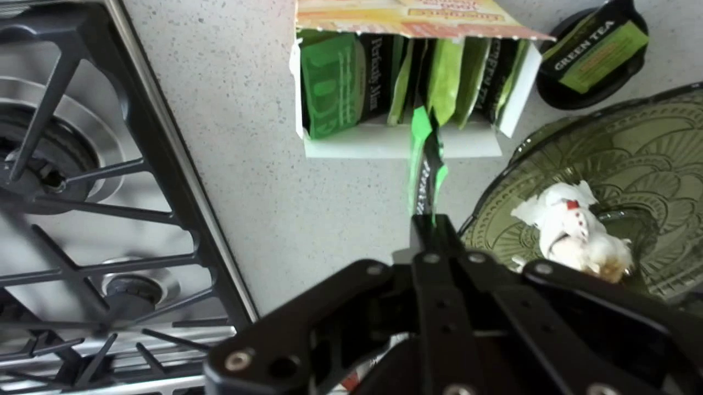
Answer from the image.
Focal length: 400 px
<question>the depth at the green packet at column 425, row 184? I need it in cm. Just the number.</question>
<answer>15.7</answer>
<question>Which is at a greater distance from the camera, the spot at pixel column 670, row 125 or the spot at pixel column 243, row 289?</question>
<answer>spot at pixel column 243, row 289</answer>
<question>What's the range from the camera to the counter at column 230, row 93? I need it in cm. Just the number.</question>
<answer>35.7</answer>
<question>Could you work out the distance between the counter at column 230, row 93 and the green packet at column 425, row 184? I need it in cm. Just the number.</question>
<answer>25.8</answer>
